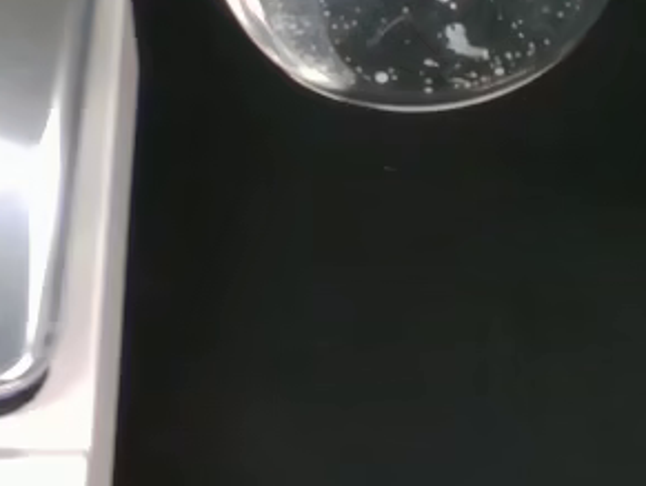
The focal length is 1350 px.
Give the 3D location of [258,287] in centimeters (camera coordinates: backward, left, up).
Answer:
(-38.8, 1.8, -1.3)

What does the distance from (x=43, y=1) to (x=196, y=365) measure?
0.11m

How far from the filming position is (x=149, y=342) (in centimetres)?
37.7

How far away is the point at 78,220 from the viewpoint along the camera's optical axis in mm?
312

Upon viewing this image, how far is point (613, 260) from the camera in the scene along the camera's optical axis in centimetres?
39.8

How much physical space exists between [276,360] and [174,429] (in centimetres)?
3.4

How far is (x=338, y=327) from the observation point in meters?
0.38

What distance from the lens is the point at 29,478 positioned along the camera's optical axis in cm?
29.1

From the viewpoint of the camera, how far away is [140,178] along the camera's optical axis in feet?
1.32

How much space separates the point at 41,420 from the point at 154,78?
152mm

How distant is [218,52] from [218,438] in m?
0.13

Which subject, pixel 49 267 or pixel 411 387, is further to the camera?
pixel 411 387

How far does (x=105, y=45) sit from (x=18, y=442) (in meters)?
0.10

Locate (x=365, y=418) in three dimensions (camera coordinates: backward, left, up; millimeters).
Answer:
(-372, -11, -48)

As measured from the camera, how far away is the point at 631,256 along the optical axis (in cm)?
39.9

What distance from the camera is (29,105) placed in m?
0.33

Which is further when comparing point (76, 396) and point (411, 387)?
point (411, 387)

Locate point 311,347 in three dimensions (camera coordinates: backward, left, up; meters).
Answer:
(-0.381, 0.003, -0.029)

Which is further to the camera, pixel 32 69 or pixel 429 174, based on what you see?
pixel 429 174

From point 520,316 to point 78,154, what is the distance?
14.0 cm

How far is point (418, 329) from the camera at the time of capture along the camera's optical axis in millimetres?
385
